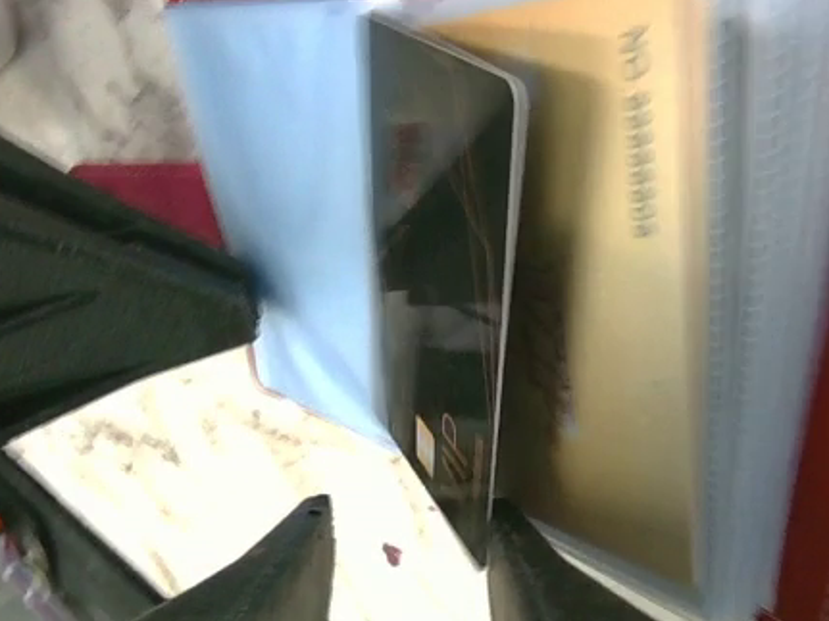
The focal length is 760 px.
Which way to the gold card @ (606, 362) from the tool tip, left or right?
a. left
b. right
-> b.
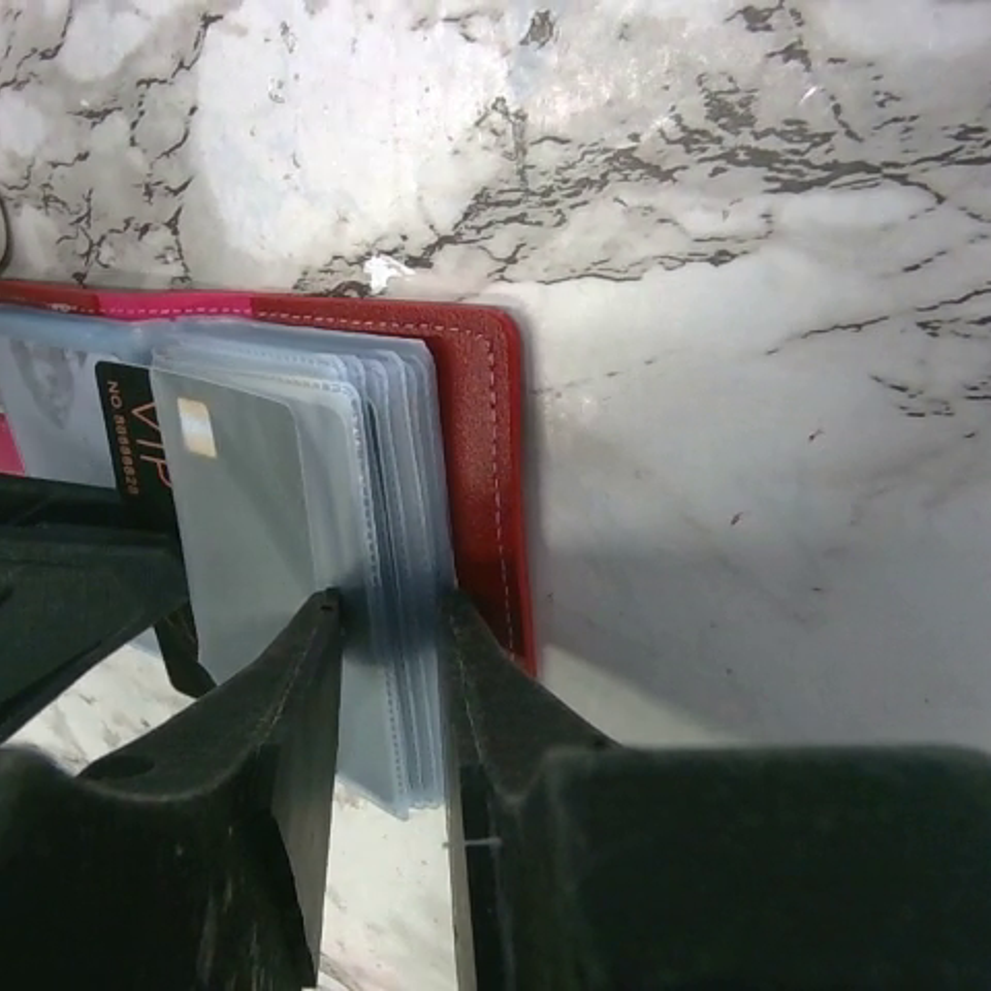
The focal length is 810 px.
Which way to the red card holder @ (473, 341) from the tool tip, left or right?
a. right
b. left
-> a.
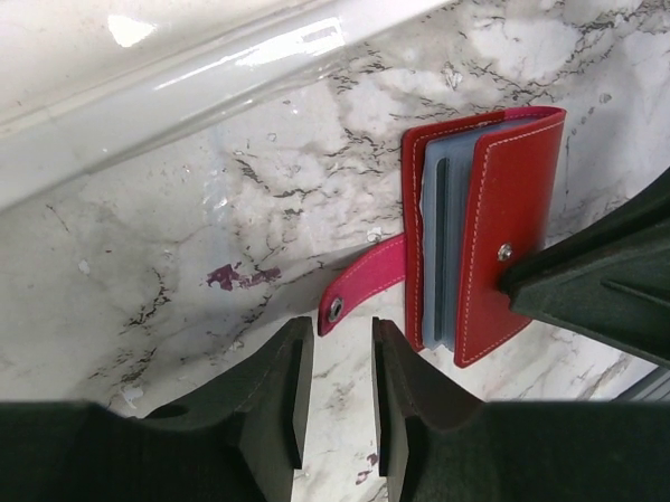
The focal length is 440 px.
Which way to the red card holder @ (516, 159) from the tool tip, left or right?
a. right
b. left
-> a.
